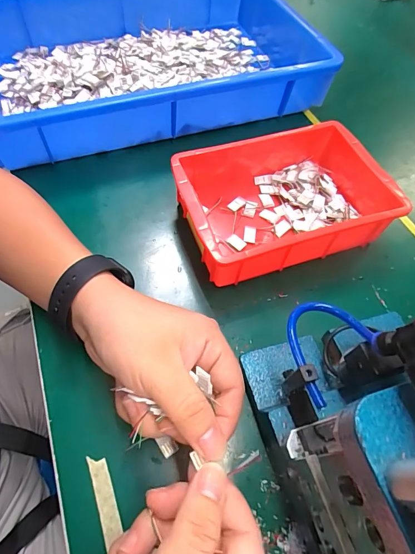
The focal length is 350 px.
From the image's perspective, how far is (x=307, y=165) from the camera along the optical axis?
39.1 cm

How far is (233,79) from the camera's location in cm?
35.8

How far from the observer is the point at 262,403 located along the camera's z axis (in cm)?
27.9

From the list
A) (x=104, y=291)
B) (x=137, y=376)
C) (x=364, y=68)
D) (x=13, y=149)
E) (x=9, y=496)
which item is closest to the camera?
(x=137, y=376)

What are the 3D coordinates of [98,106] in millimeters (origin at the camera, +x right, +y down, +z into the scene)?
(-109, -170, 327)

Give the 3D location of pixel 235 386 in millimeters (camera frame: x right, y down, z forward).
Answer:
(18, 70, 237)

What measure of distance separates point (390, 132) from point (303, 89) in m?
0.17

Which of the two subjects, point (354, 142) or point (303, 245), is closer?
point (303, 245)

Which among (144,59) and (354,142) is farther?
(144,59)

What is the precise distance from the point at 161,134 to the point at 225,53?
18.4 centimetres

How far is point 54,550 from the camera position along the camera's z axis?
0.42m

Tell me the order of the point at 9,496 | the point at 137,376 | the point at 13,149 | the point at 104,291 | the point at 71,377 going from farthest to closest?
the point at 9,496
the point at 13,149
the point at 71,377
the point at 104,291
the point at 137,376

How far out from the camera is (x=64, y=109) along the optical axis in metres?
0.32

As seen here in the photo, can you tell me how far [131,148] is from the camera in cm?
40.9

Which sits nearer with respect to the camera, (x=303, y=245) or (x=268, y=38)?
(x=303, y=245)

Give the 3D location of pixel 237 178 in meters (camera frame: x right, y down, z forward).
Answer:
(0.034, -0.112, 0.387)

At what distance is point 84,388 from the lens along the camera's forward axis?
288 mm

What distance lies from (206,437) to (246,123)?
1.218 feet

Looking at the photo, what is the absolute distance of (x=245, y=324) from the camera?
326 mm

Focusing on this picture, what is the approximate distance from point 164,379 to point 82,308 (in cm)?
7.8

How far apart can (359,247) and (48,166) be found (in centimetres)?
35.0

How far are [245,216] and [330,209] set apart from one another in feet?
0.30

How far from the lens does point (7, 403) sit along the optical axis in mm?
463
